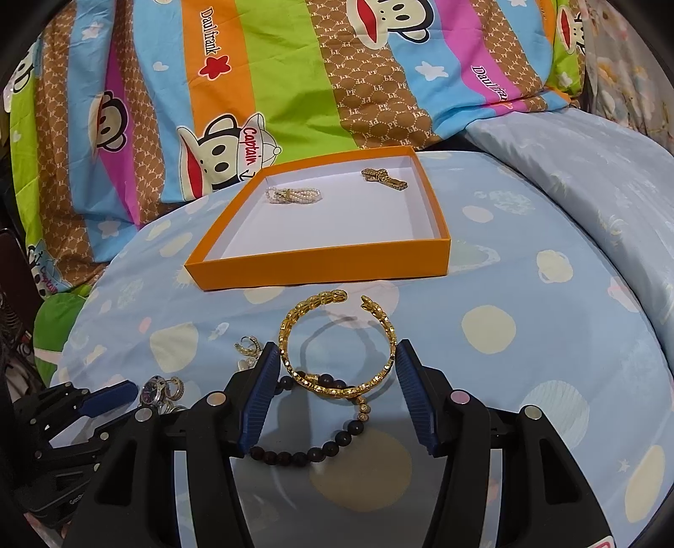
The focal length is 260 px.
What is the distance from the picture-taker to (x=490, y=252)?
17.7cm

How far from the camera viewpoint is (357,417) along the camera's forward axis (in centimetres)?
11.6

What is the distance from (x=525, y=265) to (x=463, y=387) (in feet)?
0.363

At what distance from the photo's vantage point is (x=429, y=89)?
36.3cm

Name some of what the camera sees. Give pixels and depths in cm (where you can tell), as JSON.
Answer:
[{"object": "orange box", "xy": [319, 269], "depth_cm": 17.9}, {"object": "gold bangle", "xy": [337, 342]}, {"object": "black bead bracelet", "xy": [311, 442]}, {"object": "pearl bracelet", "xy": [293, 195]}, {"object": "striped cartoon quilt", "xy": [294, 84], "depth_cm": 37.3}]

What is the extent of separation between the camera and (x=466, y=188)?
24.7cm

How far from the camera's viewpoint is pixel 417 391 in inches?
3.31

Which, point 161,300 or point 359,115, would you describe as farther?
point 359,115

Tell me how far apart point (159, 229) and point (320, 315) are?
354mm

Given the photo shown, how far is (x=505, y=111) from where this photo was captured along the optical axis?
0.334 metres

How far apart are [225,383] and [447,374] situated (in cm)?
13.4

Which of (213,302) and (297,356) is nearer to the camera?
(297,356)

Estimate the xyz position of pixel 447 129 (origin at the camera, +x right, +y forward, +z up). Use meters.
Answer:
(0.176, 0.343, 0.249)

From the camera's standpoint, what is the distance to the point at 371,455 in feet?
0.344

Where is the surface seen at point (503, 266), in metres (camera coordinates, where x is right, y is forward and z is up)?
(0.122, 0.165, 0.013)

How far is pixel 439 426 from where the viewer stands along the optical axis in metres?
0.064

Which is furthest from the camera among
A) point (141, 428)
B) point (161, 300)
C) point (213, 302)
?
point (161, 300)

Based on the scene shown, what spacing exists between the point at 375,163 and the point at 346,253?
202 millimetres
